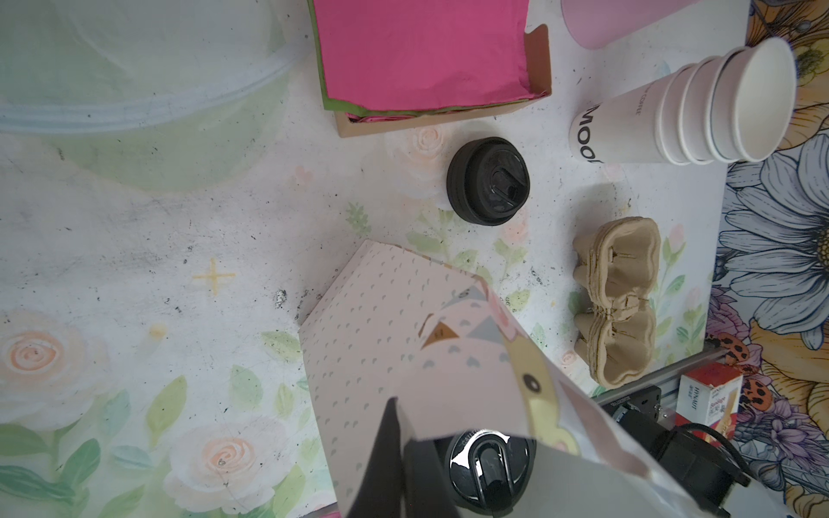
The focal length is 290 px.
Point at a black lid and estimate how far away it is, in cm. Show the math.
Pixel: (488, 177)
Endpoints: (447, 191), (528, 173)
Span in the image = √((528 - 447)² + (191 - 173)²) = 83 px
Actual span ≈ 9.1 cm
Distance from the camera = focal length × actual span / span in the image = 290 × 9.1 / 83 = 31.8 cm
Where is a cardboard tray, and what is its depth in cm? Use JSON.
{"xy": [536, 40], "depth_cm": 28.8}
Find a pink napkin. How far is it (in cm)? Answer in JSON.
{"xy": [424, 55], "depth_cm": 25.6}
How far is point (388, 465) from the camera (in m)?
0.067
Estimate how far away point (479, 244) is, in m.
0.356
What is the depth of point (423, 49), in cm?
25.5
